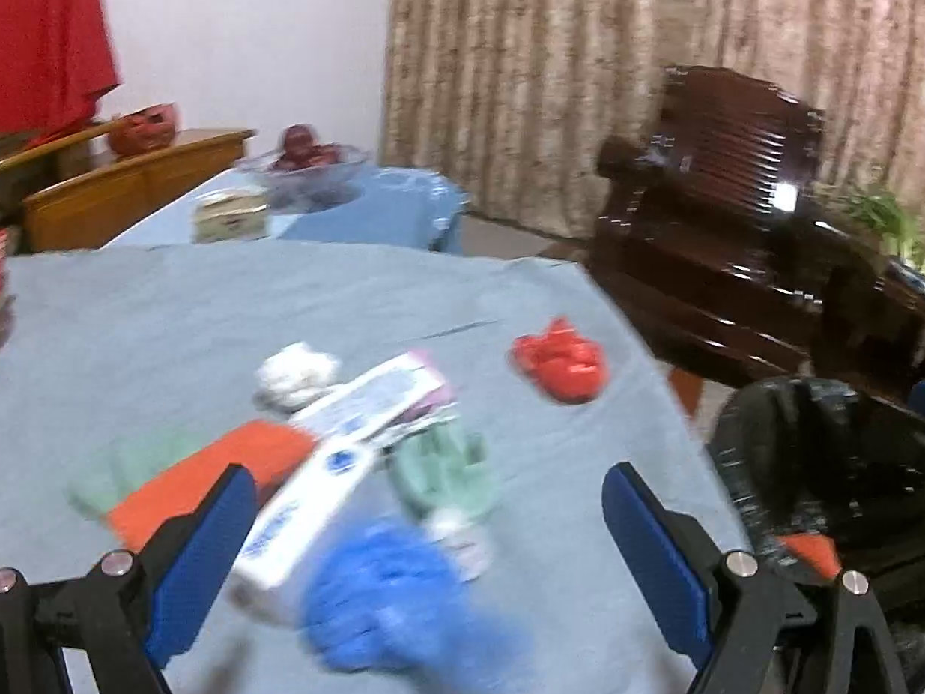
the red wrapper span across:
0.060 m
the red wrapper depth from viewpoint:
0.380 m
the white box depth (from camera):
0.218 m
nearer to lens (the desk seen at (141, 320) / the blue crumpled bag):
The blue crumpled bag
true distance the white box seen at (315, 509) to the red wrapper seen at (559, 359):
0.244 m
